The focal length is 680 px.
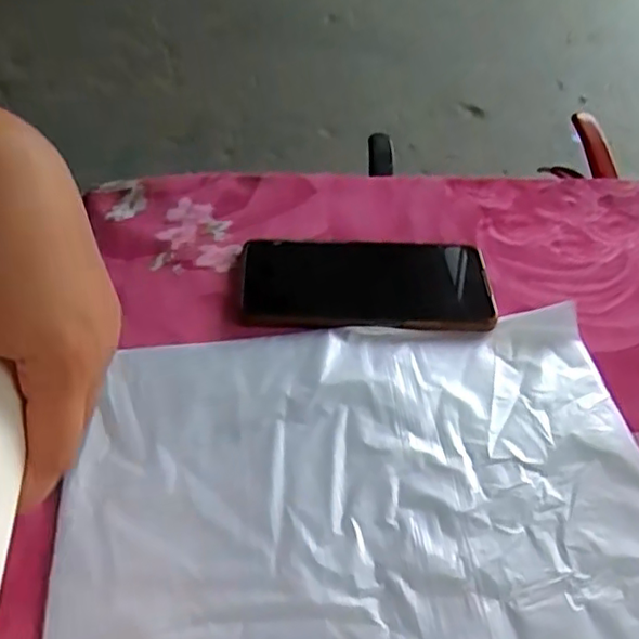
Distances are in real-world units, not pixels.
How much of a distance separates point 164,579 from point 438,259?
259 millimetres

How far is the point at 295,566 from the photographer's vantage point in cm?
32.2

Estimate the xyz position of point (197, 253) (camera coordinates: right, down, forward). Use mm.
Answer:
(-82, -44, 461)

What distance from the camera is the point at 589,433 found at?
1.234 ft

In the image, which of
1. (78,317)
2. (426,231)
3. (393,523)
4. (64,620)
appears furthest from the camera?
(426,231)

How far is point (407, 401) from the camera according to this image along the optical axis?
385mm

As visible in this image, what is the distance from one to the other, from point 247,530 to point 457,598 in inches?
4.07

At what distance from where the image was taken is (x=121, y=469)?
35.4 centimetres

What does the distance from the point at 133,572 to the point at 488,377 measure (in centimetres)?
22.0

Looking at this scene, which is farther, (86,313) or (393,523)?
(393,523)

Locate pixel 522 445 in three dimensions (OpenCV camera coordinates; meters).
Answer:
(0.110, 0.069, 0.372)

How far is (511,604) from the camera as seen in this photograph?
0.314 meters

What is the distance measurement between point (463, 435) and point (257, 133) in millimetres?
1286

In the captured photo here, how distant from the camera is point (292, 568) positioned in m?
0.321

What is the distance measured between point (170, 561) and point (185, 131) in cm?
135.3

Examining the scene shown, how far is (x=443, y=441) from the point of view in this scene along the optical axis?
14.59 inches

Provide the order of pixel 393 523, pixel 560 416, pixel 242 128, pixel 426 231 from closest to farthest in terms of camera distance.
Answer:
pixel 393 523 < pixel 560 416 < pixel 426 231 < pixel 242 128

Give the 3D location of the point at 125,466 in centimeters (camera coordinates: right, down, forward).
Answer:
(-10.1, 7.6, 35.5)

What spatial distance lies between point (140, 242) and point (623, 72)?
1.653 meters

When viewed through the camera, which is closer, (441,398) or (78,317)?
(78,317)

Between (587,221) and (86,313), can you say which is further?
(587,221)

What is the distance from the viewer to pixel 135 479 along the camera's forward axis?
0.350 m

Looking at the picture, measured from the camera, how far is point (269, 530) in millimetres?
333
